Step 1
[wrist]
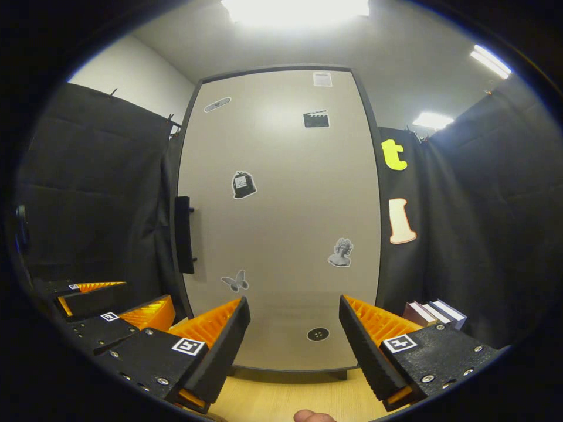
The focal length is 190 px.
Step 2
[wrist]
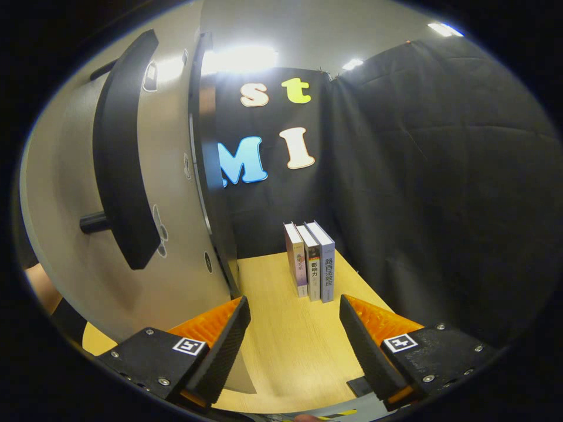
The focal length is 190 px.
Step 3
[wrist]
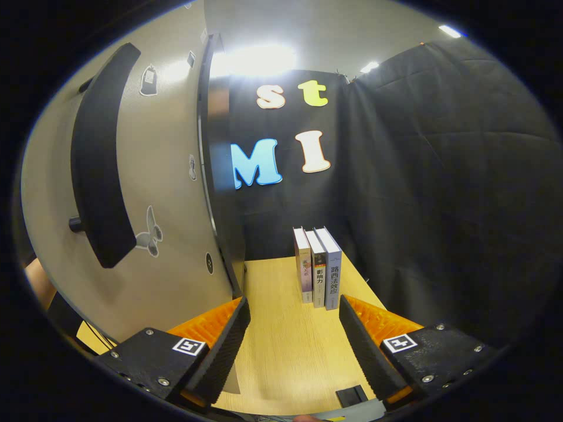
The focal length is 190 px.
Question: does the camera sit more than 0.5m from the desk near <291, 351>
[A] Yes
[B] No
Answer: B

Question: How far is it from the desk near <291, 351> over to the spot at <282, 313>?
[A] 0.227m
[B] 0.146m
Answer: B

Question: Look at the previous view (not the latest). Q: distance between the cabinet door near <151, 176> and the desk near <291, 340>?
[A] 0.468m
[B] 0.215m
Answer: A

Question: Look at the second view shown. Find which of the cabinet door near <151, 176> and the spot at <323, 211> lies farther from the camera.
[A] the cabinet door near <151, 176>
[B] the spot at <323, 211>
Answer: B

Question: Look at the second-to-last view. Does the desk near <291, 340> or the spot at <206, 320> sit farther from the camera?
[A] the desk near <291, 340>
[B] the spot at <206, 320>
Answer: A

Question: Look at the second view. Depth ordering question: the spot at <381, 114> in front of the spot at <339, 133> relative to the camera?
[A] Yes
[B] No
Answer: A

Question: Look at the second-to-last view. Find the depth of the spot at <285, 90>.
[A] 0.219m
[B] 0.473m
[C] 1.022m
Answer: C

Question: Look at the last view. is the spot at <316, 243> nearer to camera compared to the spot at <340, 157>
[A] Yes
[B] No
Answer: A

